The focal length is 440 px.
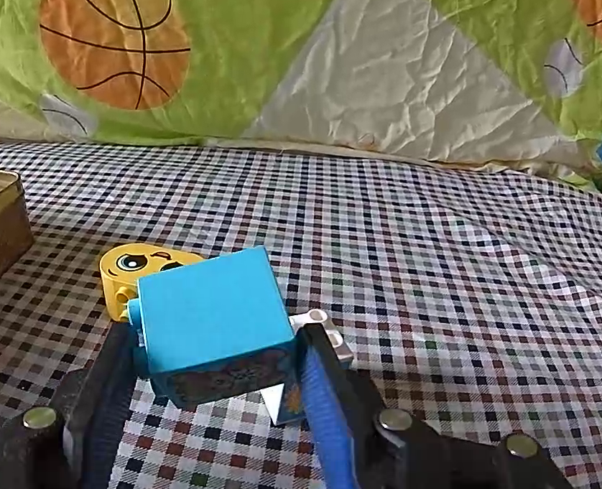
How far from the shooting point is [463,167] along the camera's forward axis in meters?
0.47

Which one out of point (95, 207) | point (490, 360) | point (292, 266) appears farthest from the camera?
point (95, 207)

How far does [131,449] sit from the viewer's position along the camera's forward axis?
0.16 m

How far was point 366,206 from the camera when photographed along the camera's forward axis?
0.38 m

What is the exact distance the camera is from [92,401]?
0.251 feet

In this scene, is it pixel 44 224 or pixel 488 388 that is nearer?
pixel 488 388

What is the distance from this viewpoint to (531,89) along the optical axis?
0.42 meters

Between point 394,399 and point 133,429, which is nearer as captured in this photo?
point 133,429

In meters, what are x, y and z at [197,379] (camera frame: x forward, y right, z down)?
(0.109, -0.026, 0.035)

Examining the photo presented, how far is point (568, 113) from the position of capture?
0.44 metres

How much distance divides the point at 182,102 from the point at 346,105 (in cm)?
16.2

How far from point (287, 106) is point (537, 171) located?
1.008ft

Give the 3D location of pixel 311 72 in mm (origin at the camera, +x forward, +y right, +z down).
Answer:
(402, 14, -163)

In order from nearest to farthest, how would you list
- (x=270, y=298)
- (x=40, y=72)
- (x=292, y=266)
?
(x=270, y=298) → (x=292, y=266) → (x=40, y=72)

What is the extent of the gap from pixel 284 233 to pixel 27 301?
187 millimetres

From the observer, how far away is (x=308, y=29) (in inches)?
14.90

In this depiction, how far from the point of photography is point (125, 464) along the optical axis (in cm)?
15.7

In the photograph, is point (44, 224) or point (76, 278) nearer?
point (76, 278)

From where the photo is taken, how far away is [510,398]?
0.21 m

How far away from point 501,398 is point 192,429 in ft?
0.52

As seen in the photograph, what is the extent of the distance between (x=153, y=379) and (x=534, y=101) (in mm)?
484

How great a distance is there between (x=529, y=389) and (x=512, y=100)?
0.33 metres

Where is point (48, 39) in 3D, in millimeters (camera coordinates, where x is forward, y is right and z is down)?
(349, -241, -203)
